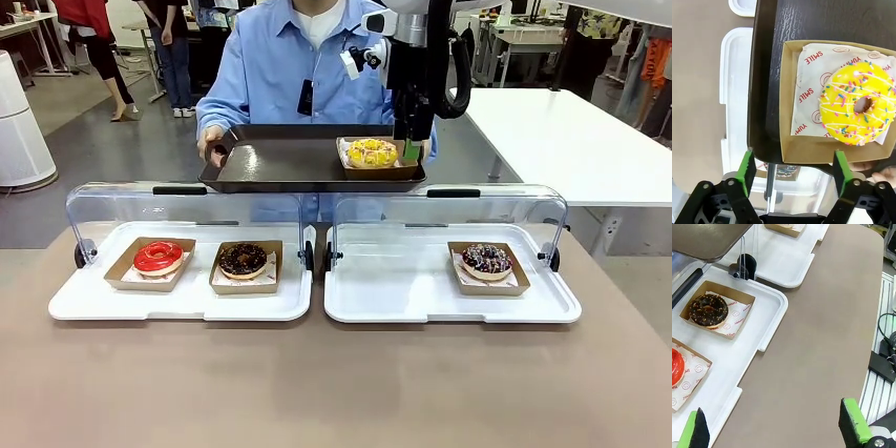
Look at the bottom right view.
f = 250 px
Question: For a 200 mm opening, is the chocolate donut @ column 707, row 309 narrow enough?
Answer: yes

